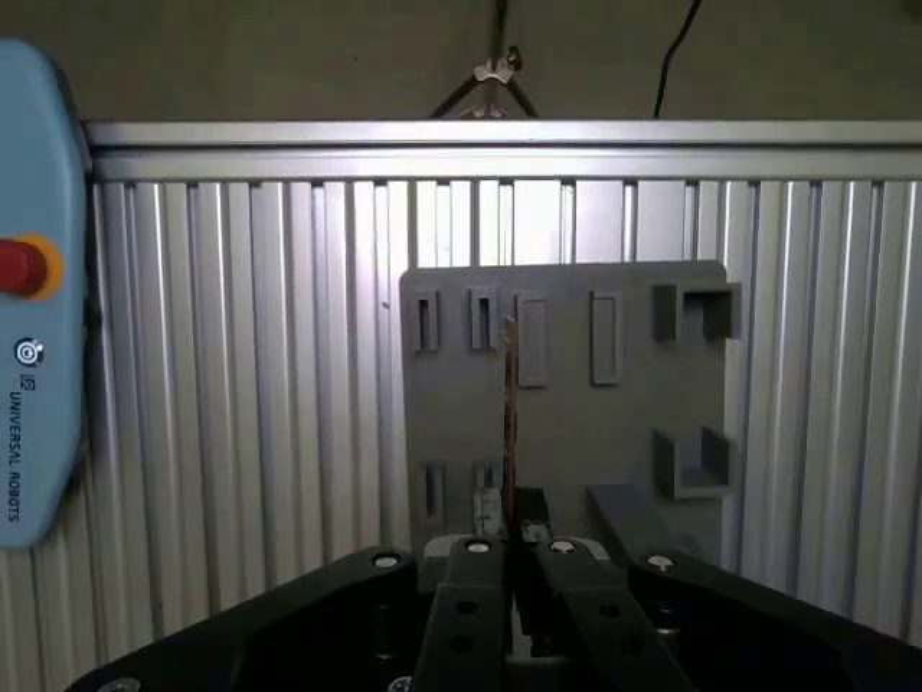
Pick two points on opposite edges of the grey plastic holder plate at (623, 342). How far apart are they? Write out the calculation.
Actual size ≈ 20.4 cm
Edges: (406, 411), (722, 411)
Size in the image = 722 - 406 = 316 px
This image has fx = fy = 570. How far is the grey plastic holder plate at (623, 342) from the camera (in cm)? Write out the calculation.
Depth = focal length * actual size / size in the image = 570 * 20.4 / 316 = 36.8 cm
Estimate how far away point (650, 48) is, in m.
1.085
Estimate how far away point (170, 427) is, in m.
0.373
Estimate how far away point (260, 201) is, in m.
0.363
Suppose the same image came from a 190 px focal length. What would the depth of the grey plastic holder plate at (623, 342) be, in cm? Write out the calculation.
Depth = focal length * actual size / size in the image = 190 * 20.4 / 316 = 12.3 cm
